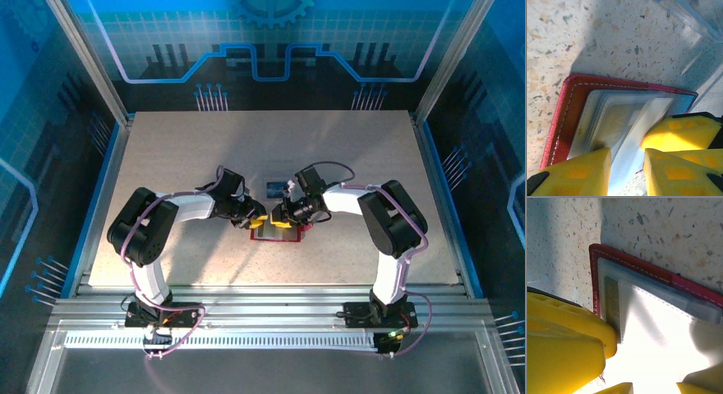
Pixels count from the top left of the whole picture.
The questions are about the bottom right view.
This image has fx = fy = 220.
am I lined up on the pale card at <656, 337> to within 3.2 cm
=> Yep.
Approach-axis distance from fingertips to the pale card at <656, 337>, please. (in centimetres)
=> 1.5 cm.
